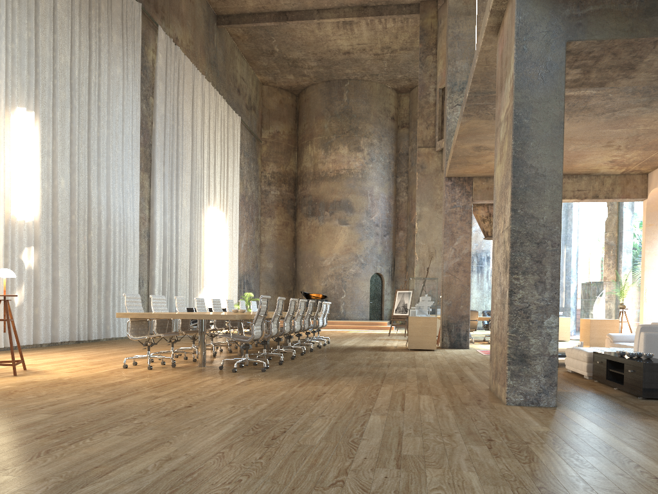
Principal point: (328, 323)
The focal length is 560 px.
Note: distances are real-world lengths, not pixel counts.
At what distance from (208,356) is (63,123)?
5.97 meters

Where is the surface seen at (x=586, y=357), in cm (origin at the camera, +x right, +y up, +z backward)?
(331, -44, -726)

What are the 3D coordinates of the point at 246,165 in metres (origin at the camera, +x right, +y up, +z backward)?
(-3.63, 6.93, -24.81)

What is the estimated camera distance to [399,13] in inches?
779

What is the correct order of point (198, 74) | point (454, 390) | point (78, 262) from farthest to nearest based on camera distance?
point (198, 74), point (78, 262), point (454, 390)

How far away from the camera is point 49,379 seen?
6460 mm

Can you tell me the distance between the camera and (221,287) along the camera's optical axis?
2132 centimetres

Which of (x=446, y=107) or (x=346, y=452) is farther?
(x=446, y=107)

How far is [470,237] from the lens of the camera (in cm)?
1265

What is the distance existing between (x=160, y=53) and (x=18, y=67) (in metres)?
6.44

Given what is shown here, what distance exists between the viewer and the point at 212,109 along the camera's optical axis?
20.1 meters

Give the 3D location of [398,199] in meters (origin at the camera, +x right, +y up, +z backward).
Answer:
(3.46, 6.17, -28.06)

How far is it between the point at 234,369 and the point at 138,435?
3667mm

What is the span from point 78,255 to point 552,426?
1087 cm

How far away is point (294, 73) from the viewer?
25718 millimetres

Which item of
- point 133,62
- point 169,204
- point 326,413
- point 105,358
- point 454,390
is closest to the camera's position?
point 326,413

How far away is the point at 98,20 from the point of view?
12.8 m

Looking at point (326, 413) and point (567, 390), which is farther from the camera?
point (567, 390)

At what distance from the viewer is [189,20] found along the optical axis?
18300 mm

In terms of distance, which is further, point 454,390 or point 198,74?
point 198,74

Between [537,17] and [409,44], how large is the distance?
1974 cm

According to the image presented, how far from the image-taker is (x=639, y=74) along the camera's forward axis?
5.68 metres

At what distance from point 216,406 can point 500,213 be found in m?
3.37
